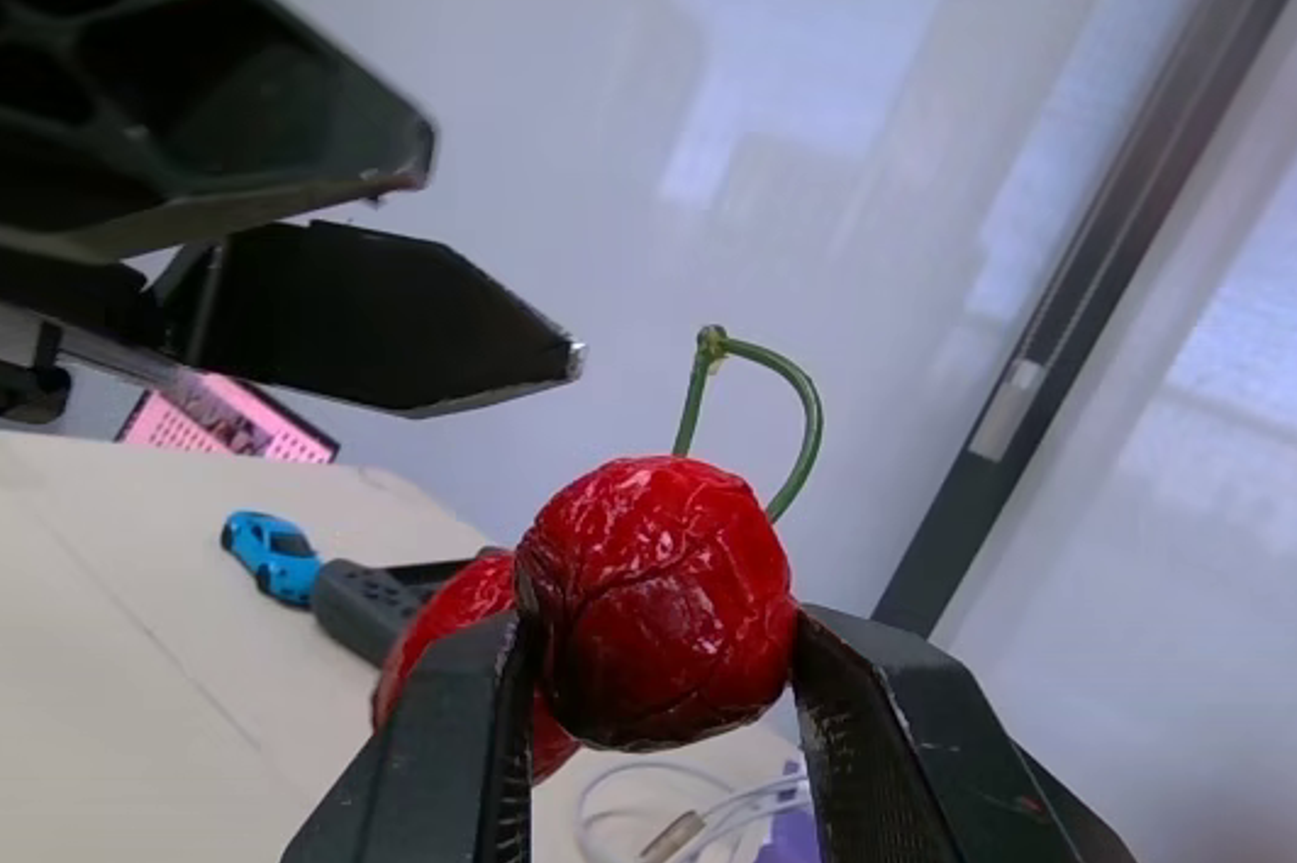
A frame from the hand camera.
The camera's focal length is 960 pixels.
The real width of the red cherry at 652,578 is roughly 0.026 meters.
